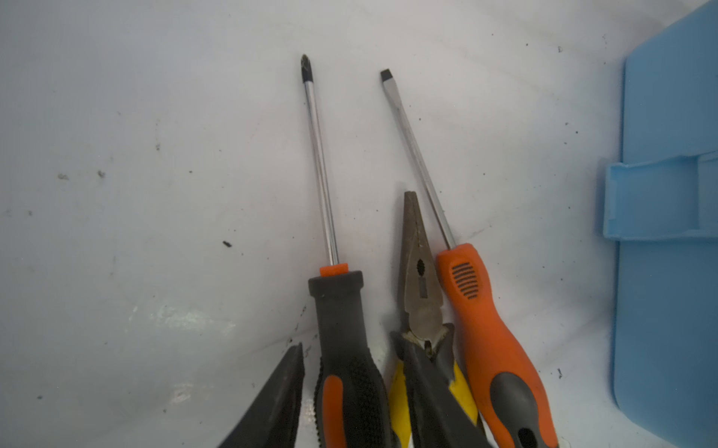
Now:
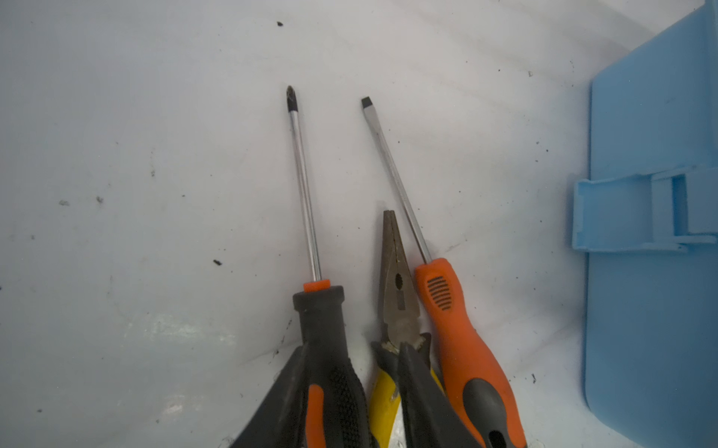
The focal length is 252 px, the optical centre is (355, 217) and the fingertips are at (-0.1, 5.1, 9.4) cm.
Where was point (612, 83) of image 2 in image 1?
[648, 60]
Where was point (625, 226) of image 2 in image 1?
[664, 212]
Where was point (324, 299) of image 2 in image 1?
[342, 285]
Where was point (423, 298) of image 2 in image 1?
[446, 286]
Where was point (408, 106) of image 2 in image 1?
[430, 80]
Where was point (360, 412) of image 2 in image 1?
[381, 406]
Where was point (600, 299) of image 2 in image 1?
[632, 291]
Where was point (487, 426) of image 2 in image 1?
[516, 423]
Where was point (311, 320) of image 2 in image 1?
[328, 306]
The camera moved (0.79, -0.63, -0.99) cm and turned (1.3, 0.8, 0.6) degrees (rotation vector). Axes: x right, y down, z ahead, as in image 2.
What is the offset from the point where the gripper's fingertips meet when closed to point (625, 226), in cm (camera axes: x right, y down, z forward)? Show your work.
In image 1: (664, 212)
Lens distortion: small
Corrected for the turn = (664, 212) rotated by (-1.3, -0.8, -0.6) degrees = (655, 215)
Disparity in x = 655 − 625 = 30 px
Pixels from centre = 655 − 355 = 300 px
Depth = (focal length × move right − pixels from centre × move ahead) ÷ disparity = (252 × 0.79 − 300 × (-0.99)) ÷ 30 = (199.08 − (-297)) ÷ 30 = 496.08 ÷ 30 = 16.5 cm
Right of the camera = (x − centre x) × depth ÷ focal length = (625 − 355) × 16.5 ÷ 252 = 17.7 cm
Down from the camera = (y − centre y) × depth ÷ focal length = (226 − 217) × 16.5 ÷ 252 = 0.6 cm
Offset = (right, down, depth) − fingertips = (17.7, 0.6, 16.5) − (-0.1, 5.1, 9.4) = (17.8, -4.5, 7.1) cm
Between the fingers? no
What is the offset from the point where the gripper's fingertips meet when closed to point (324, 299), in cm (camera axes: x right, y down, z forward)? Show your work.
In image 1: (342, 285)
Lens distortion: small
Corrected for the turn = (342, 285) rotated by (-1.3, -0.8, -0.6) degrees = (339, 291)
Disparity in x = 339 − 324 = 15 px
Pixels from centre = 339 − 355 = -16 px
Depth = (focal length × move right − pixels from centre × move ahead) ÷ disparity = (252 × 0.79 − (-16) × (-0.99)) ÷ 15 = (199.08 − 15.84) ÷ 15 = 183.24 ÷ 15 = 12.2 cm
Right of the camera ≈ -1.5 cm
Down from the camera ≈ 3.7 cm
Offset = (right, down, depth) − fingertips = (-1.5, 3.7, 12.2) − (-0.1, 5.1, 9.4) = (-1.4, -1.4, 2.8) cm
Between the fingers? no
